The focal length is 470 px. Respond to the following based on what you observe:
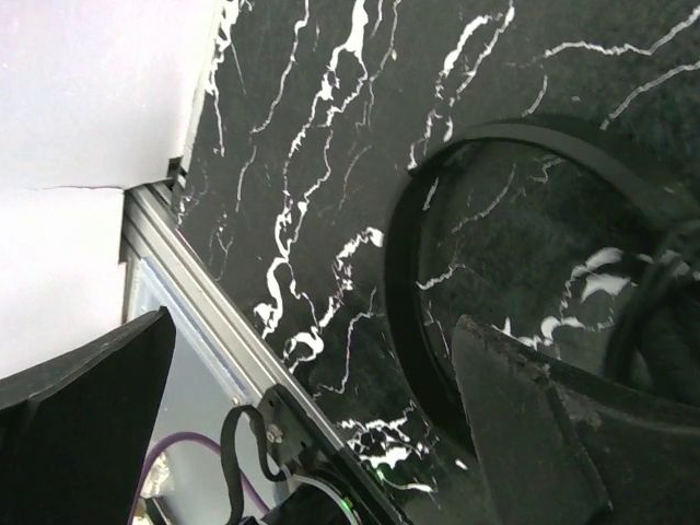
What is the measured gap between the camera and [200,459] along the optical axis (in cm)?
51.4

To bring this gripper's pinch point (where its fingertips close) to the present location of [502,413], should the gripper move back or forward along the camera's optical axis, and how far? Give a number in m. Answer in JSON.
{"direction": "back", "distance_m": 0.037}

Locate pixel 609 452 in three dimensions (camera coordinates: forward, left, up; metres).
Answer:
(0.072, -0.038, -0.028)

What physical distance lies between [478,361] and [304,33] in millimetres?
193

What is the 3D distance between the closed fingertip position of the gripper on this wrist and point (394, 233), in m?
0.097

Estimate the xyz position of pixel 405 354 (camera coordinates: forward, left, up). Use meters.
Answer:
(0.251, -0.029, -0.049)

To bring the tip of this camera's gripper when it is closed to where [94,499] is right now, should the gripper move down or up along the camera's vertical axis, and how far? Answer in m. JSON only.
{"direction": "down", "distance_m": 0.031}

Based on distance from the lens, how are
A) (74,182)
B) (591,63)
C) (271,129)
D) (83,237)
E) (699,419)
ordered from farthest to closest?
(83,237), (74,182), (271,129), (591,63), (699,419)

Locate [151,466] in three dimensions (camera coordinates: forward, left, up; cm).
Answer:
(61.4, 26.8, -27.5)

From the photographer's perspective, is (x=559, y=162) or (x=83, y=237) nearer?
(x=559, y=162)

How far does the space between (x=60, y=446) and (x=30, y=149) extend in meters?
0.313

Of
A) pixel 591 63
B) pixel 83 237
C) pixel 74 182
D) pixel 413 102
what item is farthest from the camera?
pixel 83 237

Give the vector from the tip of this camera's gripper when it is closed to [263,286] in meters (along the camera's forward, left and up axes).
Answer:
(0.185, 0.049, 0.002)

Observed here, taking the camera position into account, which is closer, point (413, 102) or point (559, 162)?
point (559, 162)

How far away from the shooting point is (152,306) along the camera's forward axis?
47.4 cm

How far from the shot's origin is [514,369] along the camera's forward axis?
0.105 m

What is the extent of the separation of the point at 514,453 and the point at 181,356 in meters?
0.419

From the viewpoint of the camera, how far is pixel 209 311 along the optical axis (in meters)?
0.399

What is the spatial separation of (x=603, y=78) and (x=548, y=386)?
0.124 m

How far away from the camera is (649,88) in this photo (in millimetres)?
160

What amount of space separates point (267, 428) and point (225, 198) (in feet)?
0.607

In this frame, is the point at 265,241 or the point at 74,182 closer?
the point at 265,241

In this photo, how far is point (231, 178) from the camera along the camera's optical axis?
32.0 centimetres

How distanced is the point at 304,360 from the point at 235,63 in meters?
0.197

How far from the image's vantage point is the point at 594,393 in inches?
3.50

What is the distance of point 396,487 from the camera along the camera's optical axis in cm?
30.2

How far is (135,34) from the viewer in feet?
1.022
